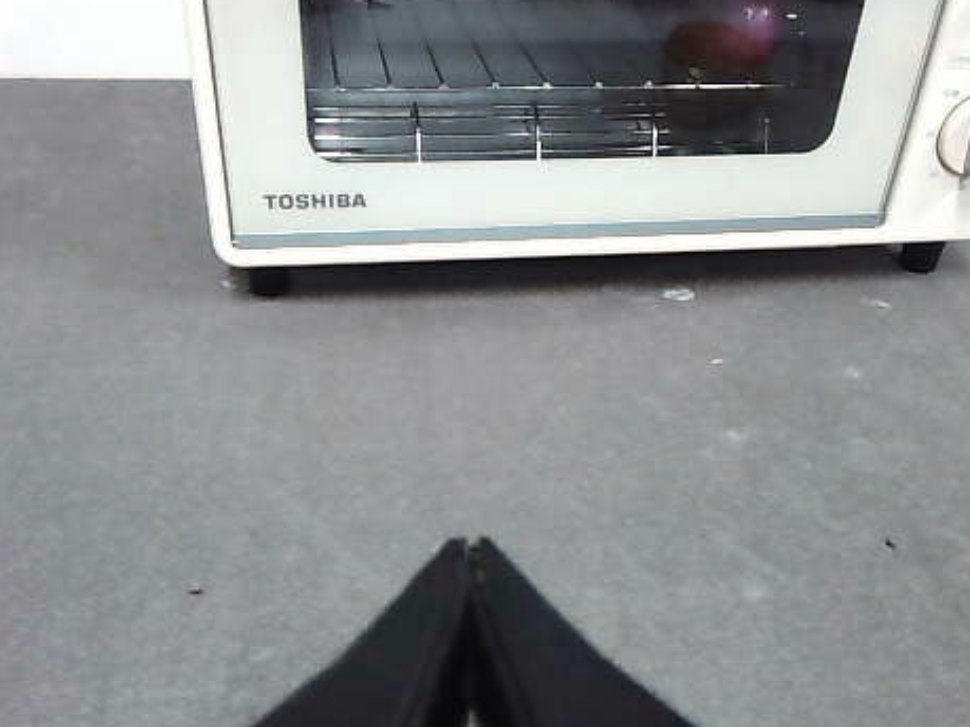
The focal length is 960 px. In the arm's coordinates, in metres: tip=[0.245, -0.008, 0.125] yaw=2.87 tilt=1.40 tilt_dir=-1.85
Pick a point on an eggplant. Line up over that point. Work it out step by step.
Eggplant: pixel (728, 41)
Where the gripper would land: below the picture
Gap right in the picture ≈ 0.102 m
Gap up in the picture ≈ 0.306 m
Picture right, in the arm's axes = (cos(yaw), sin(yaw)) = (cos(2.87), sin(2.87)) = (-0.963, 0.268)
Picture up, in the arm's axes = (-sin(yaw), cos(yaw)) = (-0.268, -0.963)
Move = gap right · picture right + gap up · picture up = 0.102 · (-0.963, 0.268) + 0.306 · (-0.268, -0.963) = (-0.180, -0.267) m
Target = tip + move = (0.245, -0.008) + (-0.180, -0.267) = (0.065, -0.275) m
Length of the move = √((-0.180)² + (-0.267)²) = 0.322 m
Lined up before the move (within 0.02 m)? 0.322 ≥ 0.02, so no
